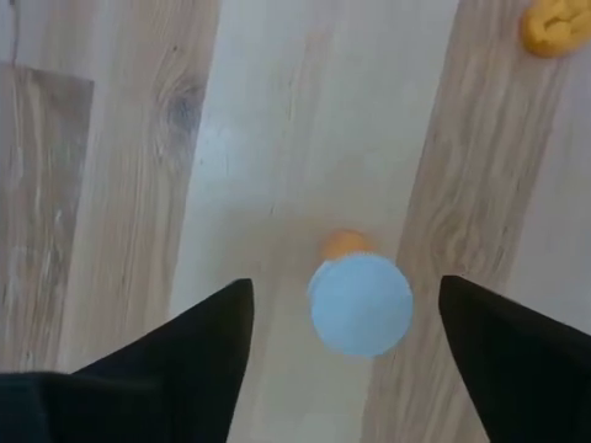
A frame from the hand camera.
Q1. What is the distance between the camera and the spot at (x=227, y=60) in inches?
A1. 6.2 inches

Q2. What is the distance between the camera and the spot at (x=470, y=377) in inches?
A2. 3.4 inches

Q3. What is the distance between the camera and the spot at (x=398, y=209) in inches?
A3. 6.3 inches

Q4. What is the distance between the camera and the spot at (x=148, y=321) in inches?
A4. 6.7 inches

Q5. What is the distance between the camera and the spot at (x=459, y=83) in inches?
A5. 6.0 inches

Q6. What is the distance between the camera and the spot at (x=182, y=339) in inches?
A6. 2.8 inches

